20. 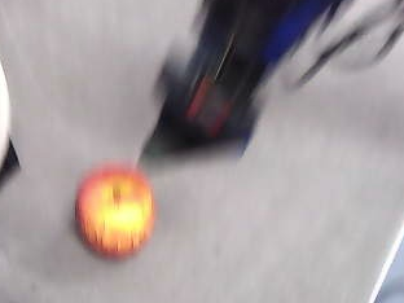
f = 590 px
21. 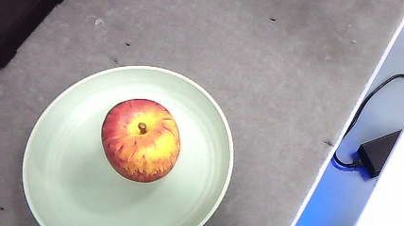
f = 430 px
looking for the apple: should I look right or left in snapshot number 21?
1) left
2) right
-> 1
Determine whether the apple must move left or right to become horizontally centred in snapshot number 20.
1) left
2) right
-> 2
